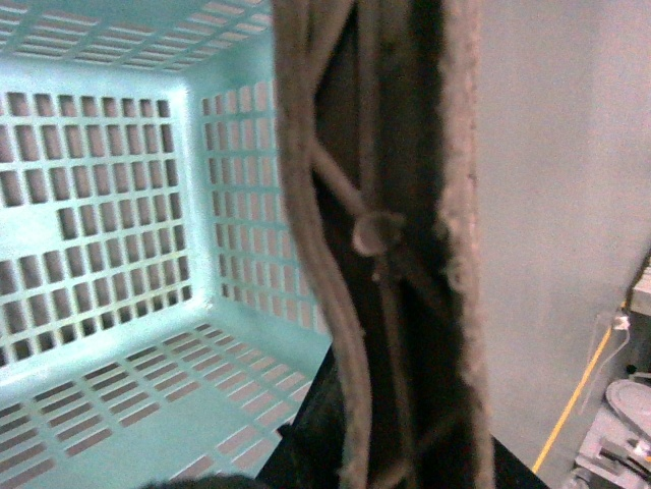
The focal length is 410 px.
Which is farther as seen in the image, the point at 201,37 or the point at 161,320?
the point at 161,320

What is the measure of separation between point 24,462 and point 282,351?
17.0 cm

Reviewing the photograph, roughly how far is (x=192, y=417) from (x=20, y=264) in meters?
0.150

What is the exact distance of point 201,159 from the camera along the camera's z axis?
1.069 ft

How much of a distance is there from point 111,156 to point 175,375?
0.543 feet

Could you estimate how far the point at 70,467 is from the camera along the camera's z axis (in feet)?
0.732

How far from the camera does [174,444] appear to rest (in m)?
0.244

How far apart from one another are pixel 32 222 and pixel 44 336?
0.263 feet

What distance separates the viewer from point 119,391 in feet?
0.917

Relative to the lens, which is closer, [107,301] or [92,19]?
[92,19]

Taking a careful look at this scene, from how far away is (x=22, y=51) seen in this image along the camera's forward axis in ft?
0.756

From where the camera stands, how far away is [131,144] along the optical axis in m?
0.300

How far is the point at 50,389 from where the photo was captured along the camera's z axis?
0.279 metres

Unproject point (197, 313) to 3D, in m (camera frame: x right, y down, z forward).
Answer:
(-0.113, 0.056, 0.360)

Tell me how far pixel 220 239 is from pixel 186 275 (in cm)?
4.4

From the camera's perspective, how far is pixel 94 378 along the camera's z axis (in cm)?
29.0

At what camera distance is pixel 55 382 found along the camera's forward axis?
283mm

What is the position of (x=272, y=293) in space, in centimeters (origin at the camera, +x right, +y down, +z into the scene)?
(-4.2, 3.5, 32.3)

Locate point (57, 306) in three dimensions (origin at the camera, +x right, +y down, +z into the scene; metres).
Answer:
(-0.188, 0.039, 0.283)

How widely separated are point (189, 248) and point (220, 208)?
1.78 inches
